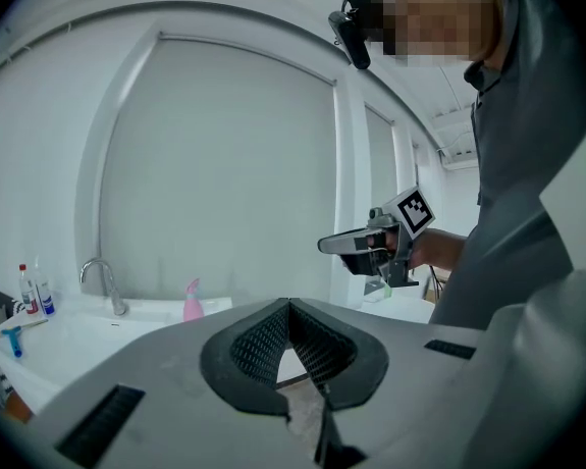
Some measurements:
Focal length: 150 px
1. From the camera's point of view, is the spot at pixel (150,206) more than 1 metre away? Return a boolean.
false
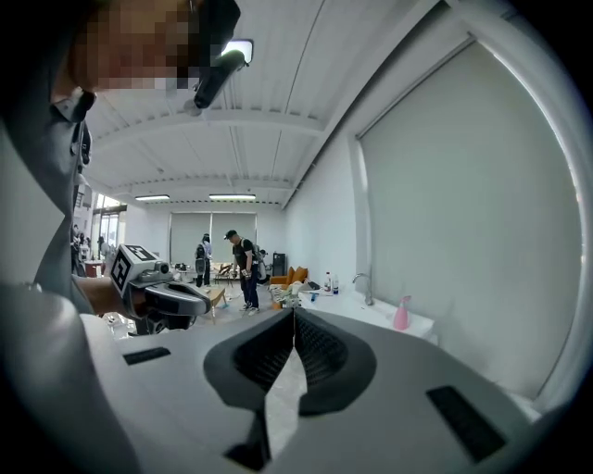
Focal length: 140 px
2. From the camera's point of view, is the spot at pixel (266,207) more than 3 metres away? Return a boolean.
true
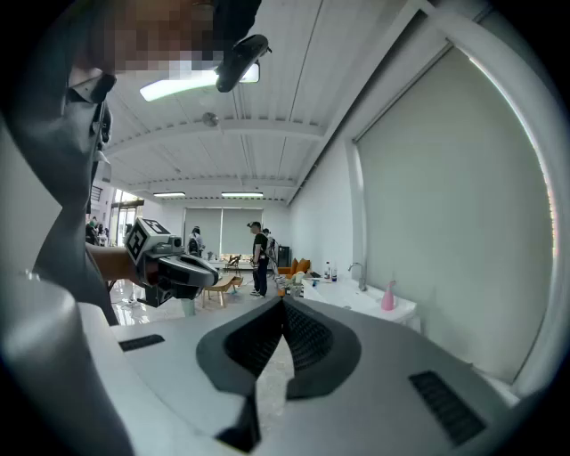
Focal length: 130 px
3. From the camera's point of view, is the pink bottle @ (387,296) more than 0.38 metres away? Return a boolean.
true
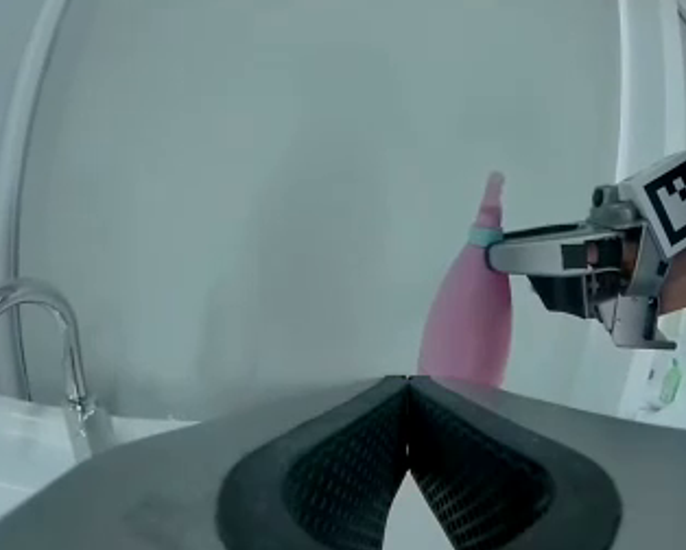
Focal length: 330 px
4. From the camera's point of view, is the spot at pixel (590,335) more than 0.44 metres away? Return a boolean.
true
